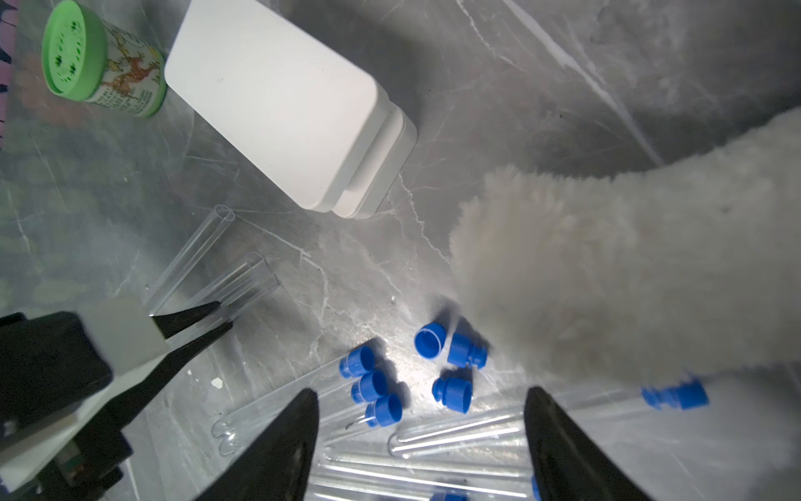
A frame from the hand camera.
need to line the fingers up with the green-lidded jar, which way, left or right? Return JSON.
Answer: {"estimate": "left"}
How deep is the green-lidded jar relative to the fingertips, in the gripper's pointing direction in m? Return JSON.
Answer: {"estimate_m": 0.185}
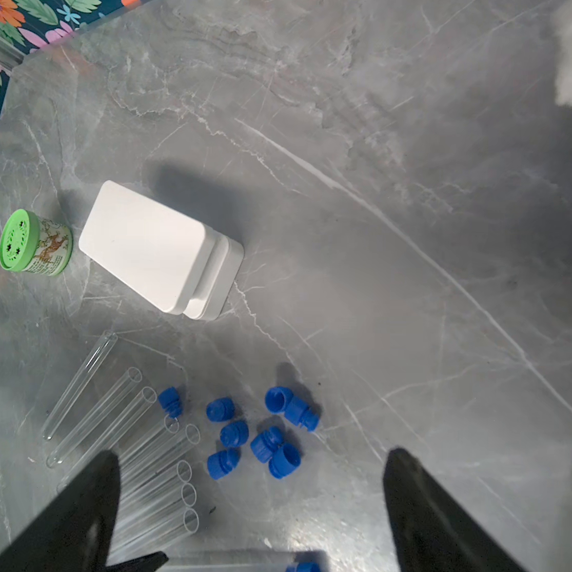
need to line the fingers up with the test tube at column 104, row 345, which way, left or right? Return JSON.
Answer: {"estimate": "left"}
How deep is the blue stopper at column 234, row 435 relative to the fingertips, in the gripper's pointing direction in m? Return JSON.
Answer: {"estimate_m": 0.106}
